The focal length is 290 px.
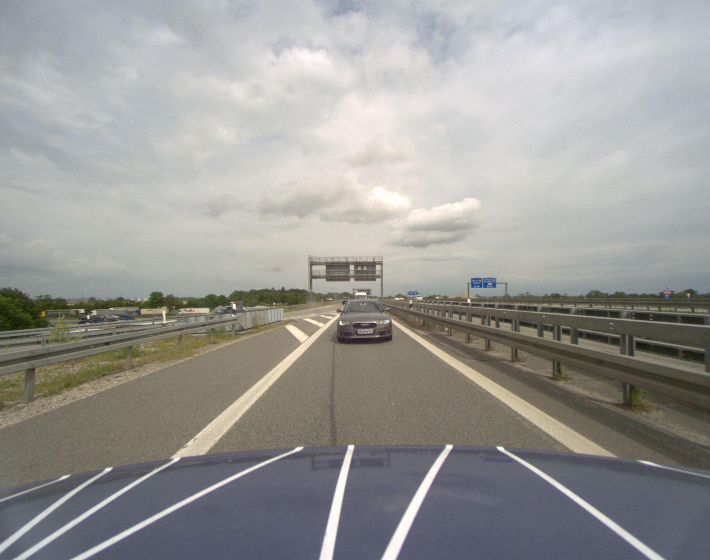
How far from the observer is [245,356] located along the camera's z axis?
8233 millimetres

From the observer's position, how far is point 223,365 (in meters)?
7.19

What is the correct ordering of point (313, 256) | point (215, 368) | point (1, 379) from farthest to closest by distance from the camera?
point (313, 256) > point (215, 368) > point (1, 379)

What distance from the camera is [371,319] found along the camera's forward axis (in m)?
11.0

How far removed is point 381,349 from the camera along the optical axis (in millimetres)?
9262

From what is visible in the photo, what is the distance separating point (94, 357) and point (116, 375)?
1130 mm

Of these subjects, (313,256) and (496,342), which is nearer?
(496,342)

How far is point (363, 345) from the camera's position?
9.64 meters

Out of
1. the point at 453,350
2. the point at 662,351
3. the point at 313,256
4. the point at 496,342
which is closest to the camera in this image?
the point at 662,351

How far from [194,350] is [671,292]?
68.1 metres

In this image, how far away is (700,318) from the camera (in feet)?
54.0

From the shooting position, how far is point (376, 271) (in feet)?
209

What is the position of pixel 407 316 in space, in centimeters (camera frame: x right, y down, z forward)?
(356, 255, 1983)

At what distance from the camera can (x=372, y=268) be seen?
6382cm

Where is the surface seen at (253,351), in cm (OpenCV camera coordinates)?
(-319, 225, 891)

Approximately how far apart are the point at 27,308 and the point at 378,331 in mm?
113747

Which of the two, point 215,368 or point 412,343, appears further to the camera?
point 412,343

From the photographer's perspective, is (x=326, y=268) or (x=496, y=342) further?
(x=326, y=268)

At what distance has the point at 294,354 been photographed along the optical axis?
8.52m

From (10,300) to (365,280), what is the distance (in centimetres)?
8680

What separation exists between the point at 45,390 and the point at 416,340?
10.0m

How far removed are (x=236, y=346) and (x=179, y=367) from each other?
3.14m

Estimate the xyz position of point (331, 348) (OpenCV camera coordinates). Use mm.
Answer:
(-785, 2230, 9309)
